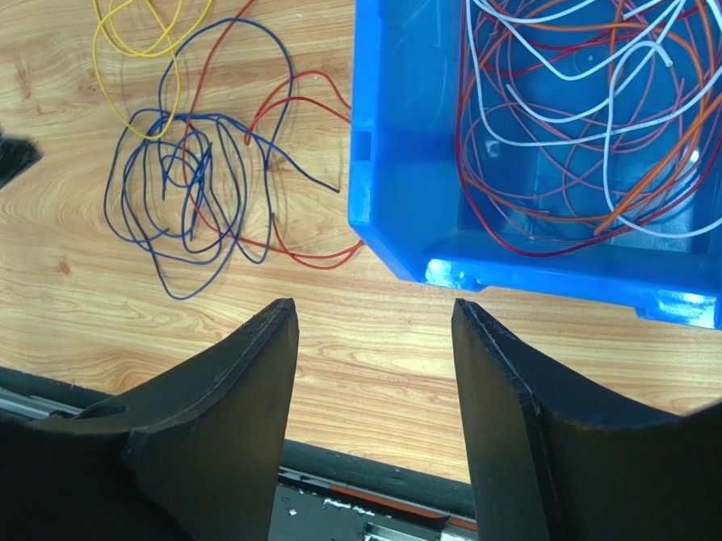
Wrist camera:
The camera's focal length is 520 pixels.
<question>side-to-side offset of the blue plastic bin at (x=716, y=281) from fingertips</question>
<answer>14.3 centimetres right.</answer>
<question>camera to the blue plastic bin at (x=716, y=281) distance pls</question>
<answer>Approximately 21.5 centimetres.</answer>
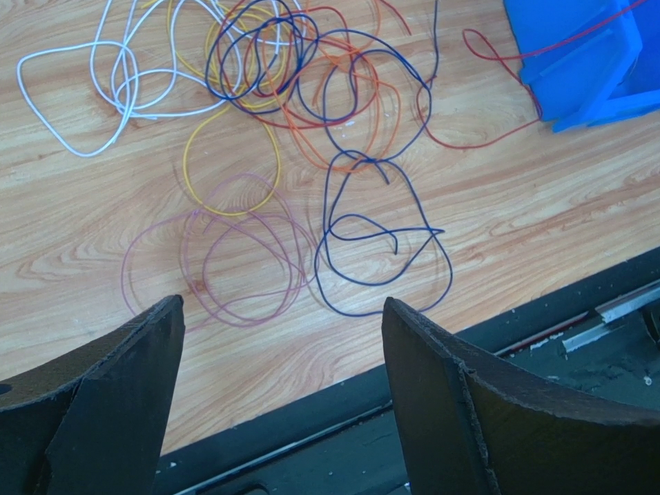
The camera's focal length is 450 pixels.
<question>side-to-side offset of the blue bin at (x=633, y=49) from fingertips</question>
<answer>26.8 centimetres right.</answer>
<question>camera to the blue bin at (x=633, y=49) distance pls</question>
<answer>Approximately 34.3 centimetres.</answer>
